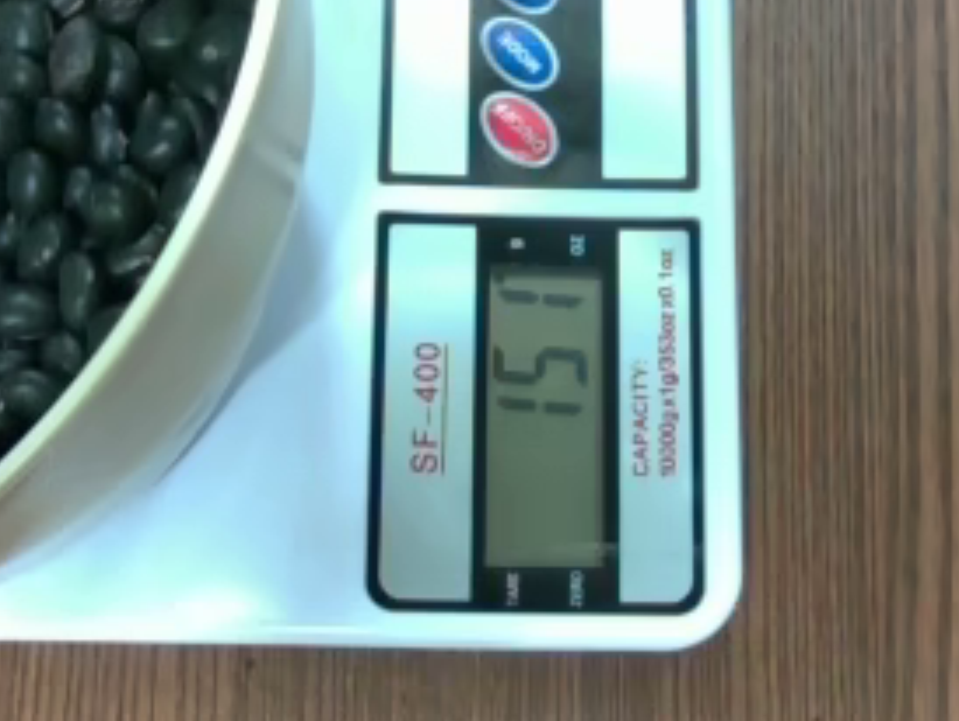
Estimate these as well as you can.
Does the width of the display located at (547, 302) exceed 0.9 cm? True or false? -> true
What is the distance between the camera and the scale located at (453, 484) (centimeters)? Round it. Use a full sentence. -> From where the picture was taken, the scale located at (453, 484) is about 19 cm away.
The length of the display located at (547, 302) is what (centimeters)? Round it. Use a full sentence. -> Taking its longest dimension, the display located at (547, 302) measures about 5 cm.
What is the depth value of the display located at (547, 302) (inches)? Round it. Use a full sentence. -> The z-distance from the camera to the display located at (547, 302) is 8 in.
